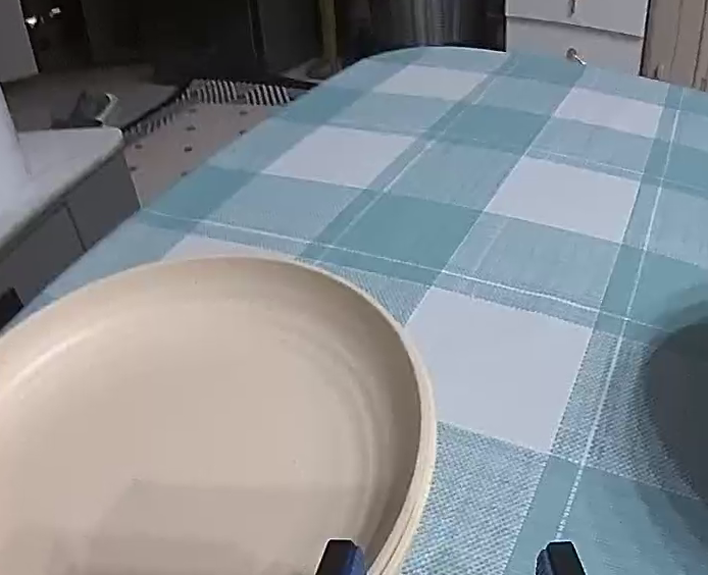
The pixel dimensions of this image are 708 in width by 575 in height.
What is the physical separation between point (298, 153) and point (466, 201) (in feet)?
0.414

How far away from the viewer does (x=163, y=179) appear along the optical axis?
4.637 feet

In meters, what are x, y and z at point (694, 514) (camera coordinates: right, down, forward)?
(0.113, 0.073, 0.176)

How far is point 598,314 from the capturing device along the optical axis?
0.845 feet

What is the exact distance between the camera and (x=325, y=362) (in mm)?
220

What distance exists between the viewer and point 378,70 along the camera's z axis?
1.736 ft

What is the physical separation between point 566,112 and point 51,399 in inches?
15.09

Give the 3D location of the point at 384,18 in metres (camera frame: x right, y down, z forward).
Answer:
(0.058, -0.738, 1.600)

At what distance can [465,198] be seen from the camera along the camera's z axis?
34.2cm

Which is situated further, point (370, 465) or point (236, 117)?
point (236, 117)

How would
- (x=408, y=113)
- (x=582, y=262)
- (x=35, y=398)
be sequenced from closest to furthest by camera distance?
(x=35, y=398) → (x=582, y=262) → (x=408, y=113)

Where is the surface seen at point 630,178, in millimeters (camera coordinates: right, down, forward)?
(164, -71, 350)

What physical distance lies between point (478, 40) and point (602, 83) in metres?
1.245

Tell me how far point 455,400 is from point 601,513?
6.9cm

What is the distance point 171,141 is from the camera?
160.0cm

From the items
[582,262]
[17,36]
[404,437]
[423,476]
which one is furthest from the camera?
[17,36]

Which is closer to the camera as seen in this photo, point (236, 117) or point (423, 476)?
point (423, 476)

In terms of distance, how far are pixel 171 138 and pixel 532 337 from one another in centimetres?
154.8

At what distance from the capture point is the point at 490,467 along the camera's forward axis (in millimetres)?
203

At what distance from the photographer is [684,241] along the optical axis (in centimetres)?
29.8

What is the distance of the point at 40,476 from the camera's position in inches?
7.94

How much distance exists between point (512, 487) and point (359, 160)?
0.813 ft
